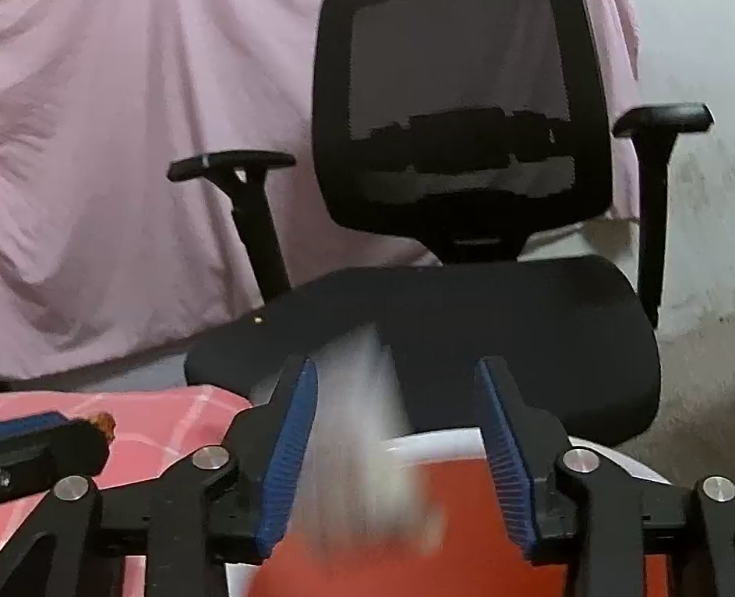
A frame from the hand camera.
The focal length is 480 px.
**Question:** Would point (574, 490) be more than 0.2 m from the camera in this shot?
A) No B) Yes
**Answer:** A

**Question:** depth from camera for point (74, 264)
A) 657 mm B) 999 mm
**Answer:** B

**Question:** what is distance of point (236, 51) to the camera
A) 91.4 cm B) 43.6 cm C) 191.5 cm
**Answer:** A

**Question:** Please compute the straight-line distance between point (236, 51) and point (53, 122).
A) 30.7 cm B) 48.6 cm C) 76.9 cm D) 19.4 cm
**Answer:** B

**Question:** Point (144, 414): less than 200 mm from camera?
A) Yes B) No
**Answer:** B

